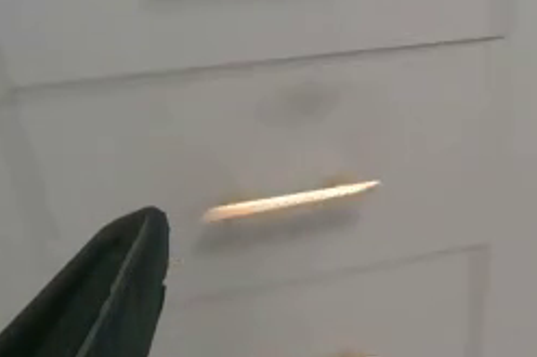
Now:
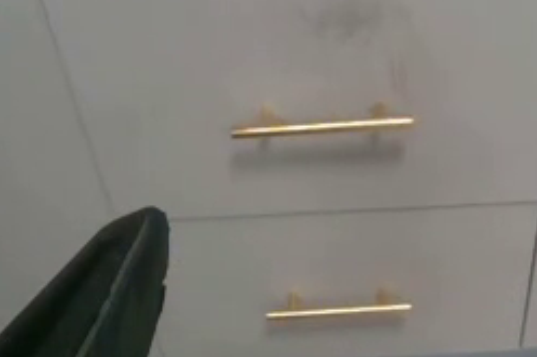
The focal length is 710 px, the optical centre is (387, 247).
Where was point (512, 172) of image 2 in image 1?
[453, 221]
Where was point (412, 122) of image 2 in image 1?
[370, 186]
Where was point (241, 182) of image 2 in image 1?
[207, 264]
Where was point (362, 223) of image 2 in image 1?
[322, 288]
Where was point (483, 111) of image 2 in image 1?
[426, 170]
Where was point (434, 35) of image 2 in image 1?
[381, 108]
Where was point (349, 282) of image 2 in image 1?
[311, 347]
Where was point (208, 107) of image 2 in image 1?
[176, 194]
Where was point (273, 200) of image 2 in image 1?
[238, 277]
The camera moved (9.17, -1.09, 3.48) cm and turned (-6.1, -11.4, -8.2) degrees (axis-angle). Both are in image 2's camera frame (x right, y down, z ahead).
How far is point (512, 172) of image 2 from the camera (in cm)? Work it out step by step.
Match in image 1: (453, 221)
Lens distortion: small
With the camera's turn undone = (453, 221) rotated by (6.1, 11.4, 8.2) degrees = (610, 163)
Parallax in x = 610 - 512 = 98 px
Pixels from centre = 610 - 387 = 223 px
Depth = (focal length * move right - pixels from centre * move ahead) / parallax = (710 * 9.17 - 223 * 3.48) / 98 = (6510.7 - 776.04) / 98 = 5734.66 / 98 = 58.5 cm
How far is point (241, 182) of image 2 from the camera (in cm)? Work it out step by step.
Match in image 1: (207, 264)
Lens distortion: small
With the camera's turn undone = (207, 264) rotated by (6.1, 11.4, 8.2) degrees = (356, 174)
Parallax in x = 356 - 241 = 115 px
Pixels from centre = 356 - 387 = -31 px
Depth = (focal length * move right - pixels from centre * move ahead) / parallax = (710 * 9.17 - (-31) * 3.48) / 115 = (6510.7 - (-107.88)) / 115 = 6618.58 / 115 = 57.6 cm
